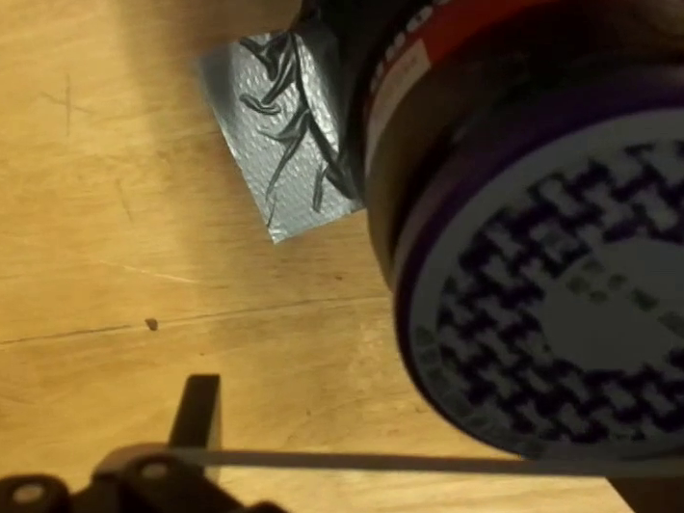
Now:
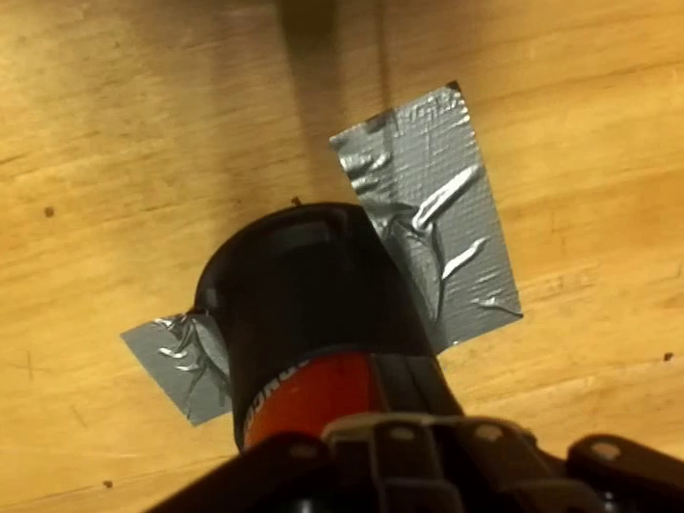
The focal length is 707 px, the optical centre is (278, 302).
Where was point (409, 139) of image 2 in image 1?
out of view
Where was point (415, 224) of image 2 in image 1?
out of view
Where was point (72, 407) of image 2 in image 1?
[118, 184]
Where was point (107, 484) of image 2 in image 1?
[150, 325]
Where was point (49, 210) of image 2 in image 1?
out of view
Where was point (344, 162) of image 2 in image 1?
out of view
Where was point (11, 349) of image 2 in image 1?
[46, 67]
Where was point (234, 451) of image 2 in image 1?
[323, 295]
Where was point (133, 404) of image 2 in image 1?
[198, 191]
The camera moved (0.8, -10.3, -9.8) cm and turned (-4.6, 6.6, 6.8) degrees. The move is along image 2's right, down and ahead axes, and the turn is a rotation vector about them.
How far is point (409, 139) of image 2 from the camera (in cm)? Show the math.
Match in image 1: out of view, so can't triangulate
Depth ≈ 26.0 cm
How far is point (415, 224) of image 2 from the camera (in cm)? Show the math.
Match in image 1: out of view, so can't triangulate
Depth ≈ 28.3 cm
